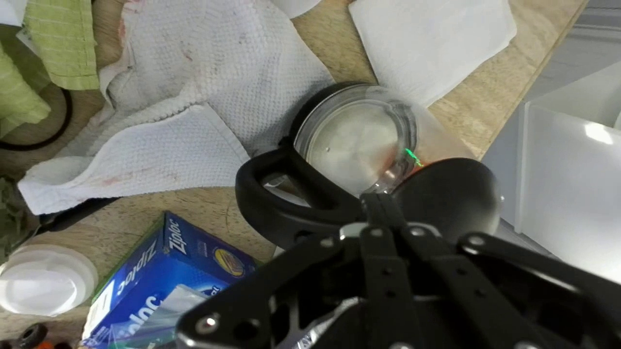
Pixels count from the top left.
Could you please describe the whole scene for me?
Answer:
A black gripper reaches over a cluttered wooden surface. Around it are pale cloths, a blue box, a white round-lidded container, and a clear container with a black handle. Some green fabric lies in one corner, and white bins or drawers are visible beyond the edge of the surface.
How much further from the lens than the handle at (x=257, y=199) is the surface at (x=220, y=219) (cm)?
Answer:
About 13.9 cm.
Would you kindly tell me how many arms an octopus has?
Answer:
An octopus has eight arms.
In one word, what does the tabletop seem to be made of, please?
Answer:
Wood
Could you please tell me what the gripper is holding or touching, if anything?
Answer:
Possibly a black-handled clear container
